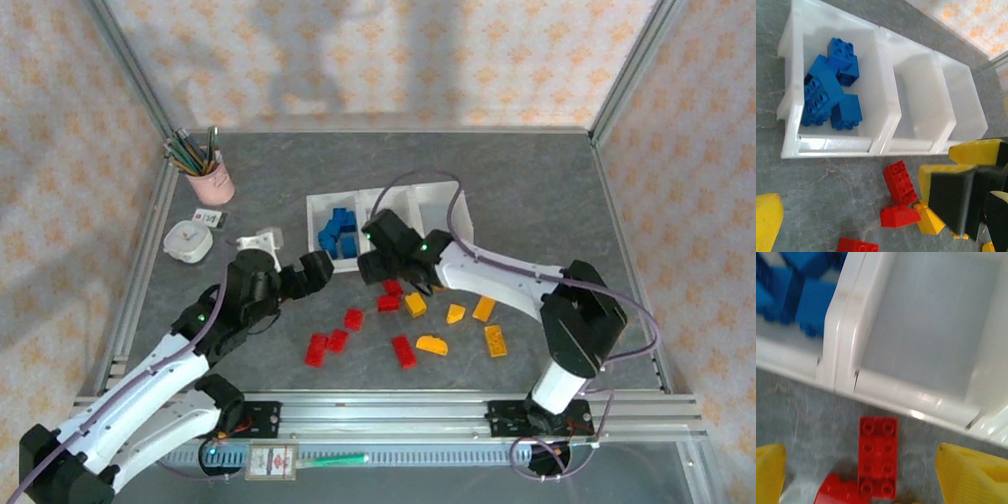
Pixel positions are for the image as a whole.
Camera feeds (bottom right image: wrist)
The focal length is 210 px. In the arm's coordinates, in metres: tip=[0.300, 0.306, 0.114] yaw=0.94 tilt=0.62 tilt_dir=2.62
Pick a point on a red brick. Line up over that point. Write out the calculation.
Red brick: at (878, 456)
Going straight down, the gripper lands at: (868, 433)
Gap right in the image ≈ 0.008 m
Gap up in the image ≈ -0.018 m
Image right, in the arm's axes = (cos(yaw), sin(yaw)) = (cos(0.94), sin(0.94)) = (0.590, 0.808)
Image up, in the arm's axes = (-sin(yaw), cos(yaw)) = (-0.808, 0.590)
Move = gap right * image right + gap up * image up = 0.008 * (0.590, 0.808) + (-0.018) * (-0.808, 0.590) = (0.019, -0.004) m
Target = tip + move = (0.300, 0.306) + (0.019, -0.004) = (0.319, 0.302) m
Length of the move = sqrt(0.019^2 + (-0.004)^2) = 0.019 m
Lined up before moving (within 0.02 m)? 0.019 < 0.02, so yes
